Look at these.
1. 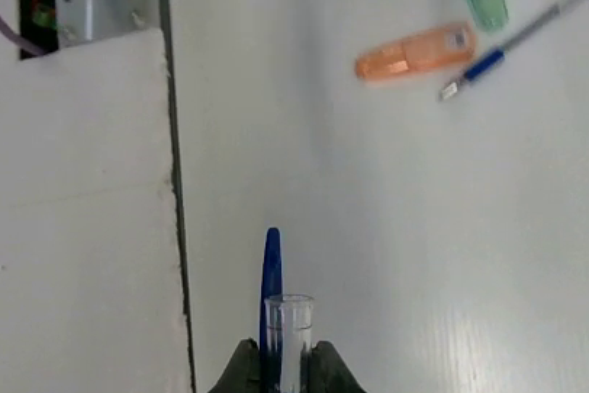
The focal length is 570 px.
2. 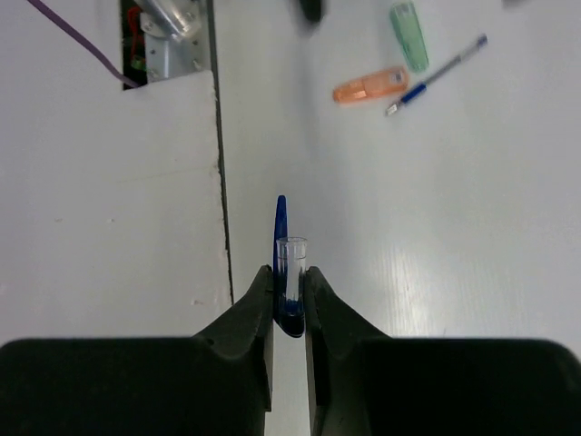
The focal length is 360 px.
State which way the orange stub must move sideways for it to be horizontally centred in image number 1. left
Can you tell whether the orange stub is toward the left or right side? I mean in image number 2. right
